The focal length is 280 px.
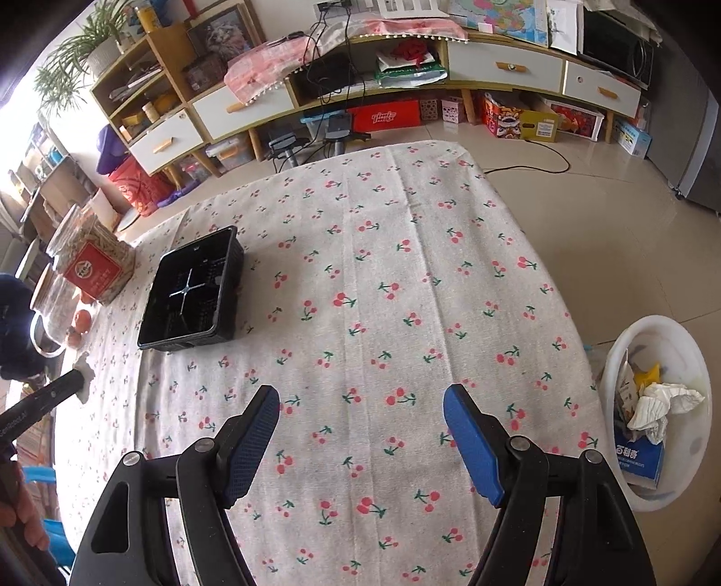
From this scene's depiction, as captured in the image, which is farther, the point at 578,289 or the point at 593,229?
the point at 593,229

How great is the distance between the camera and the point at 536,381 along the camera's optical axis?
0.524ft

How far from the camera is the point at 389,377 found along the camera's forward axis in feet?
0.59

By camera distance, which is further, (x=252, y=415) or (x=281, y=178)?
(x=281, y=178)

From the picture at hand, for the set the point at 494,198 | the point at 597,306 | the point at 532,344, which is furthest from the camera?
the point at 597,306

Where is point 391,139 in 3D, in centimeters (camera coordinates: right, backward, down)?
(10.6, -86.2, -64.8)

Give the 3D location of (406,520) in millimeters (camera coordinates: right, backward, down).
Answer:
(27, -136, 124)

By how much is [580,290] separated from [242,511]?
2.325 feet

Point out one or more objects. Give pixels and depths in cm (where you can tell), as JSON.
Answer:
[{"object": "tray", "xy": [192, 293], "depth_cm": 23.1}, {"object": "white trash bin", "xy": [660, 496]}, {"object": "low cabinet", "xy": [361, 90], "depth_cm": 71.4}]

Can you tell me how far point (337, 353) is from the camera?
19.6 cm

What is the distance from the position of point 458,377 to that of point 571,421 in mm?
93

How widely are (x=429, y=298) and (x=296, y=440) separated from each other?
0.14m

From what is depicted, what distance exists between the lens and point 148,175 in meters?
0.88

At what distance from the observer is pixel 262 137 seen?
89.3cm

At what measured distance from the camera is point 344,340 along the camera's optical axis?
0.20 metres

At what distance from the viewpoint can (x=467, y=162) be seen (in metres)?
0.28

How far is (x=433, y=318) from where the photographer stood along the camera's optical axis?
19.3 centimetres

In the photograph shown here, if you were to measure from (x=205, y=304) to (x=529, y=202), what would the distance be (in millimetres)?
792
